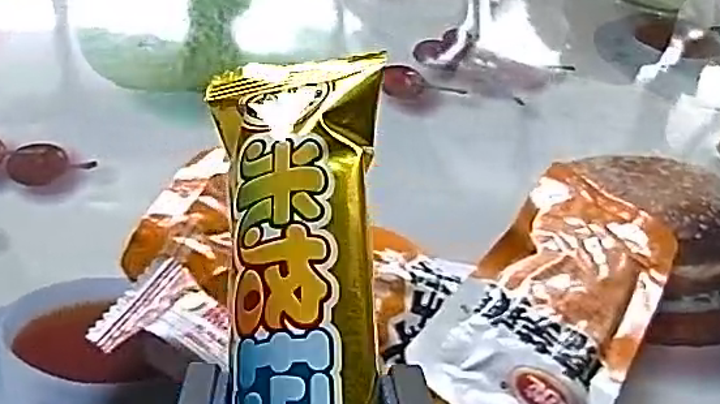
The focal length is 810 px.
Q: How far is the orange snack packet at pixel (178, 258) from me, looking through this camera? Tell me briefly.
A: The distance from the camera to the orange snack packet at pixel (178, 258) is 0.223 m.
